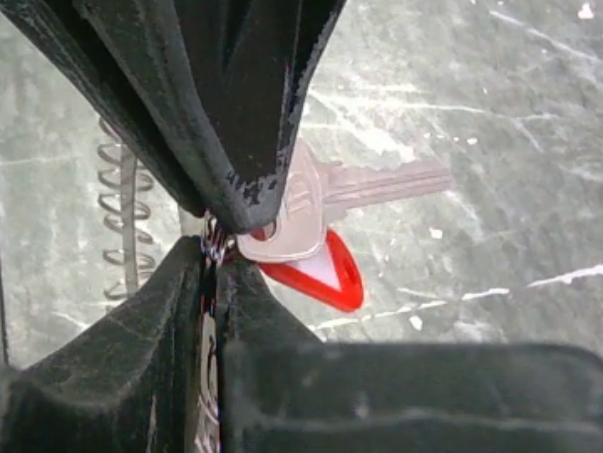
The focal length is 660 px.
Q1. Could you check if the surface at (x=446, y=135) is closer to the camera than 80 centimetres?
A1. yes

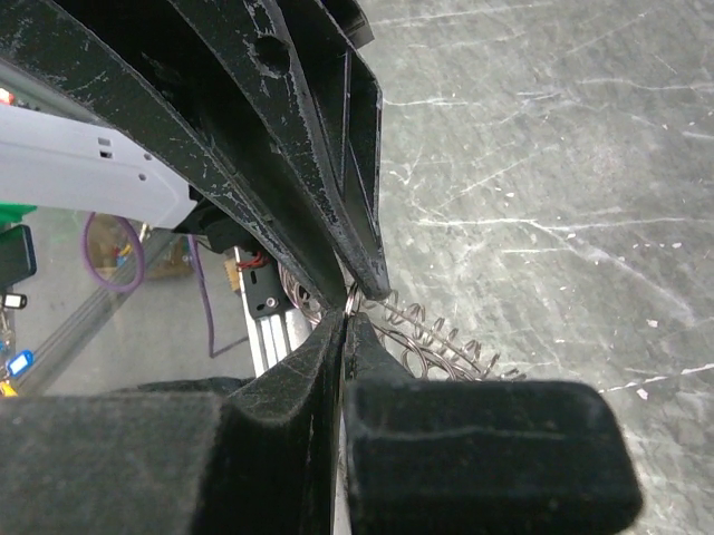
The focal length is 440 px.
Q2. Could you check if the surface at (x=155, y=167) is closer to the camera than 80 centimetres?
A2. yes

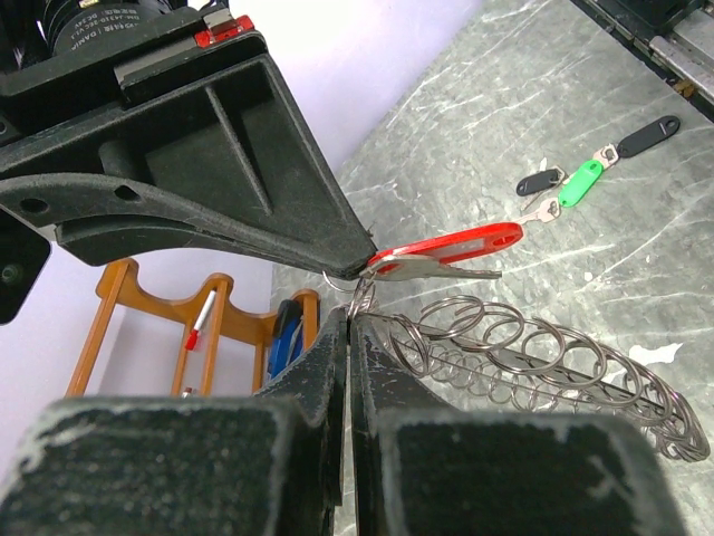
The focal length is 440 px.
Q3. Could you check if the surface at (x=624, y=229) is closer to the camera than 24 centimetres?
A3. no

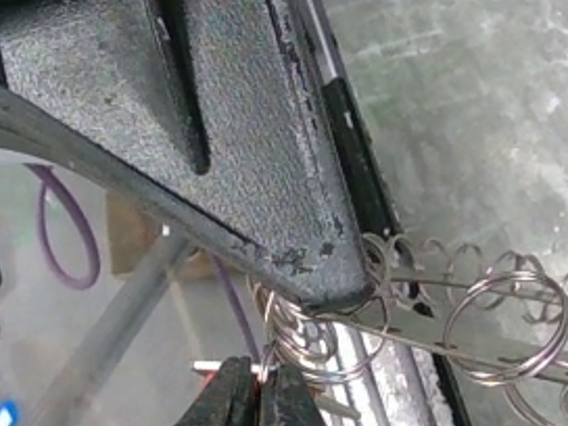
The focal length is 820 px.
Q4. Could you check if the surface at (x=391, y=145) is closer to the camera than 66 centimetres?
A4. yes

